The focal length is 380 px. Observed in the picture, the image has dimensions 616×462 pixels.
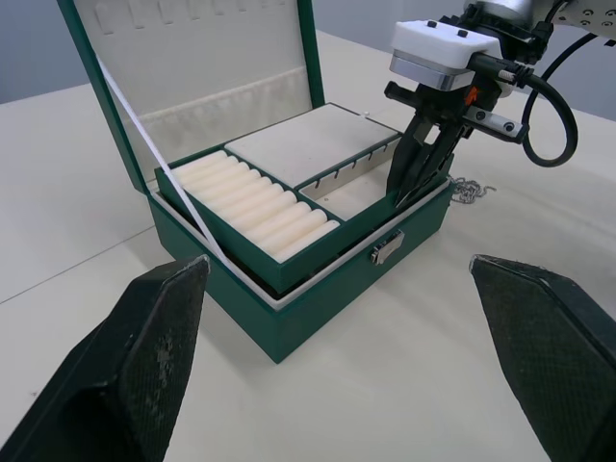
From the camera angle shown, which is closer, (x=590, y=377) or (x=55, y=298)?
(x=590, y=377)

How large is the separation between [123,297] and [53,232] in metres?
0.359

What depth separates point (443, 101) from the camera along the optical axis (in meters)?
0.260

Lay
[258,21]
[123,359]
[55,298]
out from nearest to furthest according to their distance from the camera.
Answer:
[123,359], [55,298], [258,21]

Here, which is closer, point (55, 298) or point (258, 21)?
point (55, 298)

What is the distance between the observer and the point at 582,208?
0.420 metres

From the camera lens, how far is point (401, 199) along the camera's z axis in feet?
0.973

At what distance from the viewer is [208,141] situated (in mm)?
351

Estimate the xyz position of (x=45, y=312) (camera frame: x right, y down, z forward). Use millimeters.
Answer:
(-207, 66, 294)

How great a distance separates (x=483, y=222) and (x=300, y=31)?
0.278 metres

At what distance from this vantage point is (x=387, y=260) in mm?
320

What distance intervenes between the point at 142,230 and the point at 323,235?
206 mm

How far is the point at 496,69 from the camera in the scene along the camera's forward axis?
0.215m

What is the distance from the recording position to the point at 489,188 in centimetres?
44.6

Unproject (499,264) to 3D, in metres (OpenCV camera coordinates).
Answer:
(0.043, 0.008, 0.086)

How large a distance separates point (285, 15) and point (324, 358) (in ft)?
1.071

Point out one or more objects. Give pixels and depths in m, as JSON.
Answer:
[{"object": "tray", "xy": [318, 178], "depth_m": 0.305}]

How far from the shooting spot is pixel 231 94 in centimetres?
35.7
